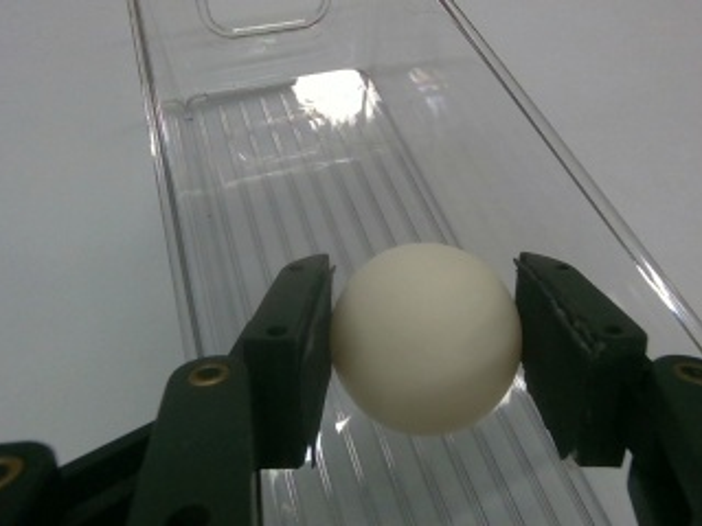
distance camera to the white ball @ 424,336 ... 82 millimeters
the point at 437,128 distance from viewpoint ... 221 millimeters
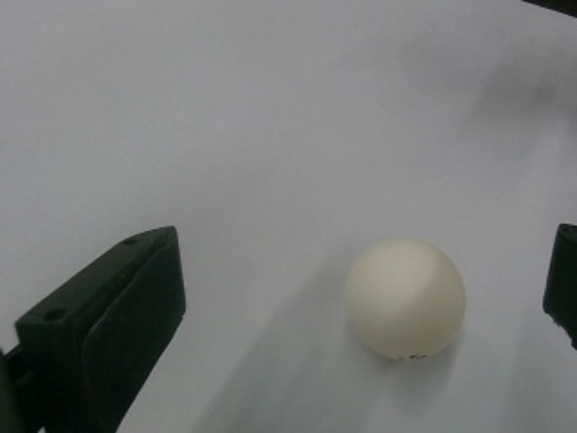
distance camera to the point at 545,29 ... 328 millimeters
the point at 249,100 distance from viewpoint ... 231 millimeters
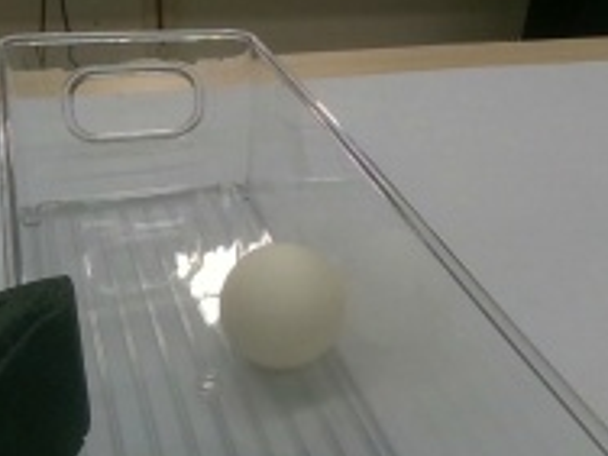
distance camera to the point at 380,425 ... 213 millimeters
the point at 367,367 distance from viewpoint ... 227 millimeters
